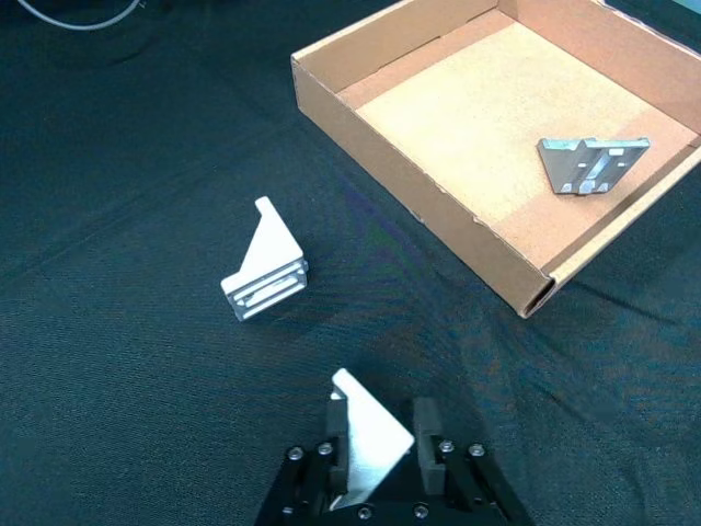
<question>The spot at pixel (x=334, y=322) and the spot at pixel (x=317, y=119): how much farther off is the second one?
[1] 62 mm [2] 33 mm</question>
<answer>1</answer>
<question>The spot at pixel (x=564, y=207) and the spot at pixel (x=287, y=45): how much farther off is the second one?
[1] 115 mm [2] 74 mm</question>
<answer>2</answer>
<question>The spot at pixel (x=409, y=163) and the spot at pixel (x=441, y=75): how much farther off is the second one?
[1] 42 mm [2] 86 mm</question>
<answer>2</answer>
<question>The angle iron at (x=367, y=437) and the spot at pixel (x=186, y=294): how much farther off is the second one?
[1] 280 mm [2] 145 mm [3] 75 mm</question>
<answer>3</answer>
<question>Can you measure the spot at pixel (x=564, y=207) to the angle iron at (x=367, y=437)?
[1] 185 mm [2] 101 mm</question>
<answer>1</answer>
